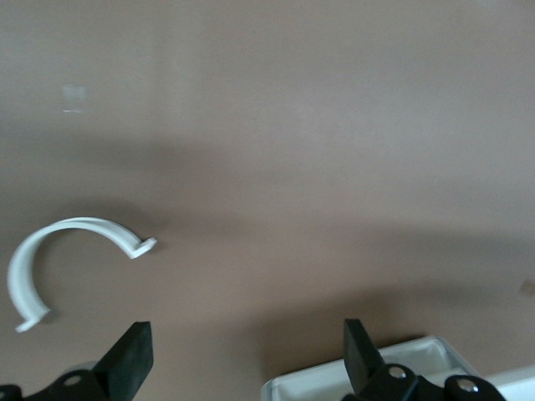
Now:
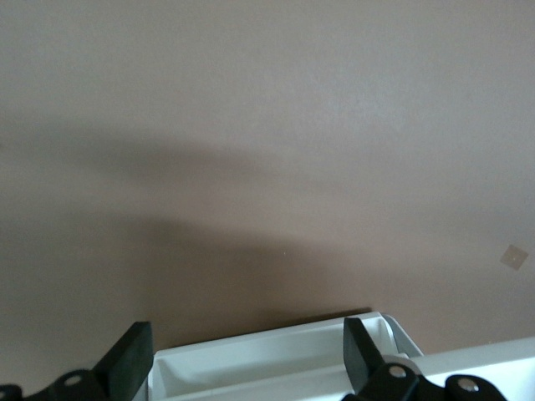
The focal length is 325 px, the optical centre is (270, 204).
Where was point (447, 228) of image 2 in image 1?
[477, 271]
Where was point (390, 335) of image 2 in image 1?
[442, 354]
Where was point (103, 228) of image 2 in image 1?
[235, 295]
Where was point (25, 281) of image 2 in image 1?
[180, 336]
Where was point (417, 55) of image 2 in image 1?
[449, 157]
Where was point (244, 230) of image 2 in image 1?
[333, 287]
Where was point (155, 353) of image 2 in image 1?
[272, 380]
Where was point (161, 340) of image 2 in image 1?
[274, 370]
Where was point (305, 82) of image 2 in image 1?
[373, 184]
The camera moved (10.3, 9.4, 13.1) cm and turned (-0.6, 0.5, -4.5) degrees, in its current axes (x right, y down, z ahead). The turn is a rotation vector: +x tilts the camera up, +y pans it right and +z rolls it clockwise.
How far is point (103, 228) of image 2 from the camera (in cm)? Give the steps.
Match in image 1: (235, 295)
Lens distortion: small
Corrected for the turn = (235, 295) rotated by (0.6, -0.5, 4.5) degrees = (225, 288)
Shift in x = 225 - 103 = 122 px
Pixels from centre = 225 - 270 = -45 px
Depth = (focal length * move right - pixels from centre * move ahead) / shift = (325 * 10.3 - (-45) * 13.1) / 122 = (3347.5 - (-589.5)) / 122 = 3937 / 122 = 32.3 cm
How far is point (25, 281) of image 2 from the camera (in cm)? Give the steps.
Match in image 1: (180, 336)
Lens distortion: small
Corrected for the turn = (180, 336) rotated by (0.6, -0.5, 4.5) degrees = (167, 325)
Shift in x = 167 - 25 = 142 px
Pixels from centre = 167 - 270 = -103 px
Depth = (focal length * move right - pixels from centre * move ahead) / shift = (325 * 10.3 - (-103) * 13.1) / 142 = (3347.5 - (-1349.3)) / 142 = 4696.8 / 142 = 33.1 cm
